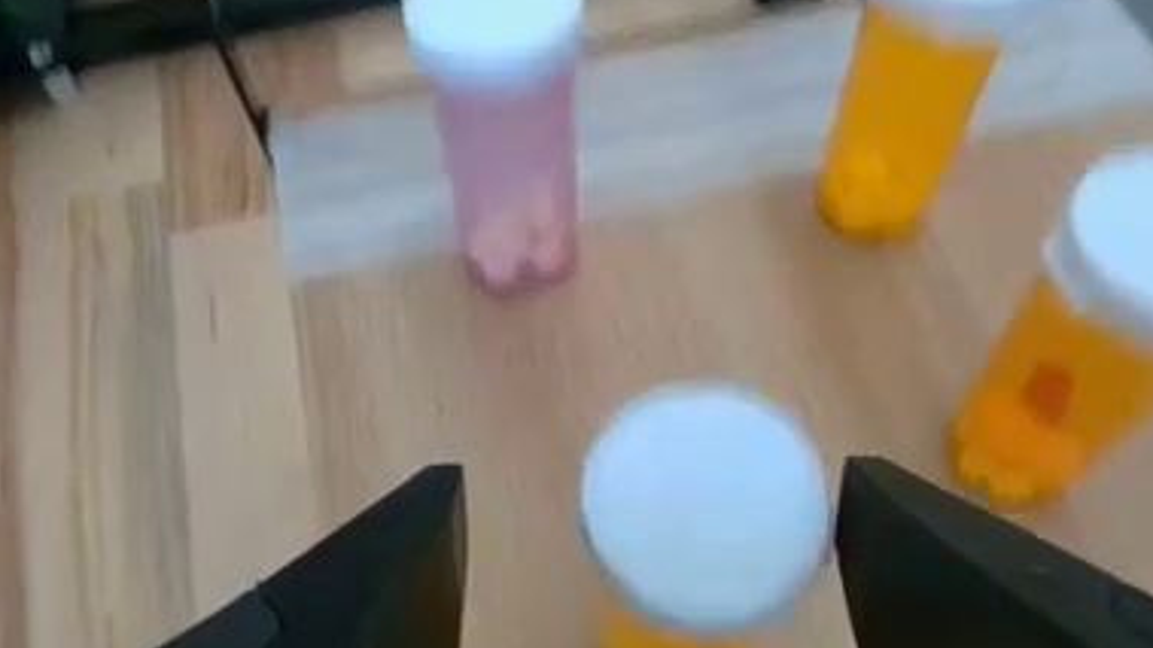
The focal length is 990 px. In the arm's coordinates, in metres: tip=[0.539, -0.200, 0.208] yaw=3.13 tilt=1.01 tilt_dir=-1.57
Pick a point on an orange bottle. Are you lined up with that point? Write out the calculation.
Orange bottle: at (698, 546)
Spot straight below the gripper: (663, 505)
Error right in the image ≈ 0.002 m
Error up in the image ≈ -0.008 m
Image right, in the arm's axes = (cos(yaw), sin(yaw)) = (cos(3.13), sin(3.13)) = (-1.000, 0.012)
Image up, in the arm's axes = (-sin(yaw), cos(yaw)) = (-0.012, -1.000)
Move = error right * image right + error up * image up = 0.002 * (-1.000, 0.012) + (-0.008) * (-0.012, -1.000) = (-0.002, 0.008) m
Goal = tip + move = (0.539, -0.200) + (-0.002, 0.008) = (0.537, -0.192) m
Length of the move = sqrt((-0.002)^2 + 0.008^2) = 0.008 m
Lined up (within 0.02 m)? 0.008 < 0.02, so yes
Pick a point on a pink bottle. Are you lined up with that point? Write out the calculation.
Pink bottle: at (500, 104)
Spot straight below the gripper: (663, 505)
Error right in the image ≈ -0.021 m
Error up in the image ≈ 0.064 m
Image right, in the arm's axes = (cos(yaw), sin(yaw)) = (cos(3.13), sin(3.13)) = (-1.000, 0.012)
Image up, in the arm's axes = (-sin(yaw), cos(yaw)) = (-0.012, -1.000)
Move = error right * image right + error up * image up = -0.021 * (-1.000, 0.012) + 0.064 * (-0.012, -1.000) = (0.020, -0.064) m
Goal = tip + move = (0.539, -0.200) + (0.020, -0.064) = (0.559, -0.264) m
Length of the move = sqrt(0.020^2 + (-0.064)^2) = 0.067 m
Lined up (within 0.02 m)? 0.067 >= 0.02, so no
